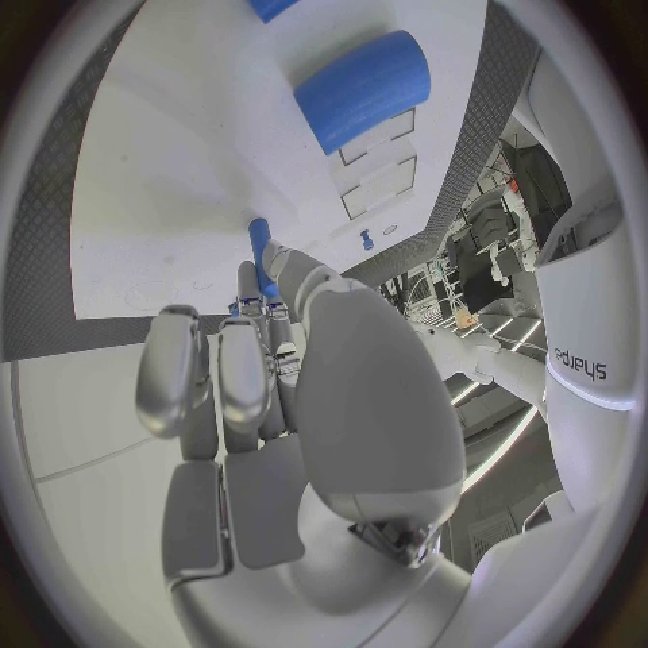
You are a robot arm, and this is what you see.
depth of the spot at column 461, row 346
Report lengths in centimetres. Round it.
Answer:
40
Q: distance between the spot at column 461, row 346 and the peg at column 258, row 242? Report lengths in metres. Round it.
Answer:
0.52
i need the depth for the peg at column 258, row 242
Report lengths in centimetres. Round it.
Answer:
12
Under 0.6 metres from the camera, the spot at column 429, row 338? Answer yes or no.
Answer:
Yes
